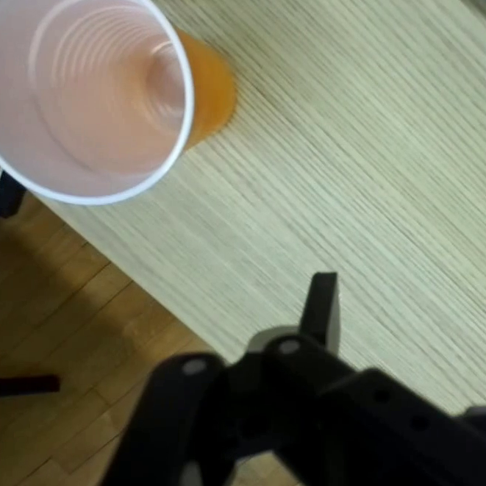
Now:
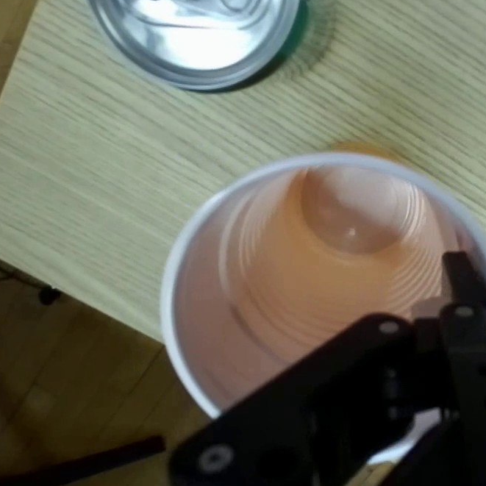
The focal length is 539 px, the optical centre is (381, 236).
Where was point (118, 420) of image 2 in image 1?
[18, 352]
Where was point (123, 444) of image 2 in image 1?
[17, 377]
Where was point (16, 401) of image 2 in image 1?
out of view
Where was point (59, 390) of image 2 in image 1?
out of view
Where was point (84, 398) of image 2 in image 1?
out of view
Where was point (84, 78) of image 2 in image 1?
out of view
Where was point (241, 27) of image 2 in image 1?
out of view
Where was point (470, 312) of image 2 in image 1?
on the gripper
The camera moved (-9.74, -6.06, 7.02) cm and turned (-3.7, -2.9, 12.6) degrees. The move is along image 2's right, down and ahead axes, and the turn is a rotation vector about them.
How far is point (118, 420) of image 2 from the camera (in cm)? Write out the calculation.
Same point in image 1: (18, 352)
Lens distortion: small
Without the rotation = (18, 352) rotated by (3.7, 2.9, -12.6) degrees = (90, 383)
Shift in y = 383 - 420 = -37 px
Pixels from centre = 383 - 236 = 147 px
Depth = (focal length * move down - pixels from centre * move ahead) / shift = (539 * (-6.06) - 147 * 7.02) / (-37) = (-3266.34 - 1031.94) / (-37) = -4298.28 / (-37) = 116.2 cm
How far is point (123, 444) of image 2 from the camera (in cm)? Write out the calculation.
Same point in image 1: (17, 377)
Lens distortion: small
Without the rotation = (17, 377) rotated by (3.7, 2.9, -12.6) degrees = (95, 406)
Shift in y = 406 - 444 = -38 px
Pixels from centre = 406 - 236 = 170 px
Depth = (focal length * move down - pixels from centre * move ahead) / shift = (539 * (-6.06) - 170 * 7.02) / (-38) = (-3266.34 - 1193.4) / (-38) = -4459.74 / (-38) = 117.4 cm
